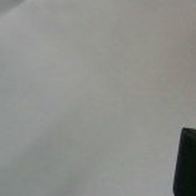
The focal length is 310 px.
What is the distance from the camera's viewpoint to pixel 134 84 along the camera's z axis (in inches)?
8.99

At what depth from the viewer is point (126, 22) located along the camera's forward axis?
0.256 meters

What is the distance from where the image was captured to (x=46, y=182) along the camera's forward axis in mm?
180

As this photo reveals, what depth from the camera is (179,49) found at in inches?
9.93

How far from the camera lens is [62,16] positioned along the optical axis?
247 millimetres

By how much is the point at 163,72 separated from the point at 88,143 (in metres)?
0.080

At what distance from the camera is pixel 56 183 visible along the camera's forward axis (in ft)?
0.594

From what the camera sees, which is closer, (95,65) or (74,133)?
(74,133)

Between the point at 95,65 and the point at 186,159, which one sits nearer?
the point at 186,159

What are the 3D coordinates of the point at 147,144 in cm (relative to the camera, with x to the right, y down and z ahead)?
(3.0, 3.0, 20.7)

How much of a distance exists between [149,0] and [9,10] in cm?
11.3

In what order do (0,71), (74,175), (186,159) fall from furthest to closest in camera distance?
(0,71) → (74,175) → (186,159)

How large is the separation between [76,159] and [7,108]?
5.6 centimetres

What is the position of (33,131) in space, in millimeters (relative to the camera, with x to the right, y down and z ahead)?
(-41, 21, 194)

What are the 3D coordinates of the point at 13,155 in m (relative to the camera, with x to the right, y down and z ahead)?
(-0.051, 0.035, 0.184)

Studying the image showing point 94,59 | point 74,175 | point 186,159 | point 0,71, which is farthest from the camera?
point 94,59

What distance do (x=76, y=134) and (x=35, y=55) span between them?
0.067 metres

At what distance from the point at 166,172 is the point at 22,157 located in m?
0.089

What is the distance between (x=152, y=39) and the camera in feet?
0.827

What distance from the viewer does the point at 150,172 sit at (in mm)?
198

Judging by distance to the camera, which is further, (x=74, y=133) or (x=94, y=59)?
(x=94, y=59)

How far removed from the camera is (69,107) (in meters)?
0.209

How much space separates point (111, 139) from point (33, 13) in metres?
0.115
